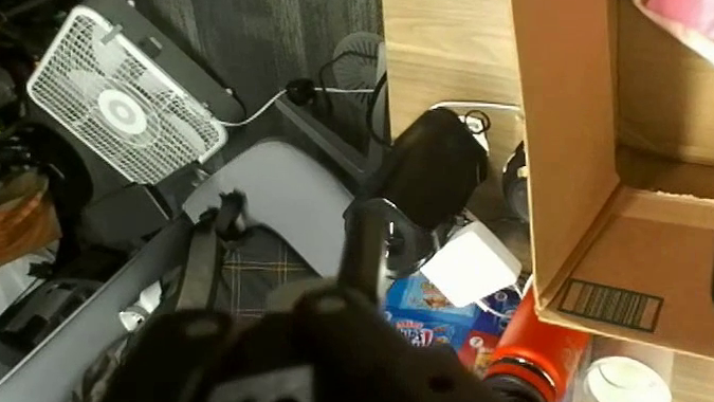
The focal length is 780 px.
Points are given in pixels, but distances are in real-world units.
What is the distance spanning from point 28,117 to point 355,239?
2796 millimetres

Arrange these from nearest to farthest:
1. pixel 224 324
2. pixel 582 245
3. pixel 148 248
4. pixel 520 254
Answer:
pixel 224 324, pixel 582 245, pixel 520 254, pixel 148 248

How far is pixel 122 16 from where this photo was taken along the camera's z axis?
6.852 feet

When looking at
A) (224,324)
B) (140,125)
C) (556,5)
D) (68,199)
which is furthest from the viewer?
(68,199)

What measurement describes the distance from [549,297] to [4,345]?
5.895 feet

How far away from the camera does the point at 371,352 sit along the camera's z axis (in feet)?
0.35

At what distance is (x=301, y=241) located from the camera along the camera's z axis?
1508mm

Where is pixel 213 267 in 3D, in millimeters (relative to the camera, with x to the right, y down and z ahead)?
(-274, 125, 1528)

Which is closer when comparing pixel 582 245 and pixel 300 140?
pixel 582 245

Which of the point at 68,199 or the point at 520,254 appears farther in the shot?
the point at 68,199

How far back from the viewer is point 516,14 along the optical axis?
1.553 feet

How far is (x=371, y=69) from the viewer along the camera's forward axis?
1.88 metres

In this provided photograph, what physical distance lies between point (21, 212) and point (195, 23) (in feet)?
3.58

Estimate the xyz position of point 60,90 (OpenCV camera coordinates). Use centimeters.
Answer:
(-88.0, -33.4, 236.3)

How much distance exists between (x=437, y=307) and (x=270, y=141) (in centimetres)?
62.9

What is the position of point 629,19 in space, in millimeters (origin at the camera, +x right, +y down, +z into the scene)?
(253, -168, 694)

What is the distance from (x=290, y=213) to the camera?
1.49 metres

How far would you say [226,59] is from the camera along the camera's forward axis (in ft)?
7.02

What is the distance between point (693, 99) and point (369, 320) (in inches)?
26.85

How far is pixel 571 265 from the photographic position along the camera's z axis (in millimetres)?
629

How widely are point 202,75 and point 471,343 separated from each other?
1.50 metres

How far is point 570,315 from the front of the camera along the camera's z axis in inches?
22.95

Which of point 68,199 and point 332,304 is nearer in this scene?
point 332,304
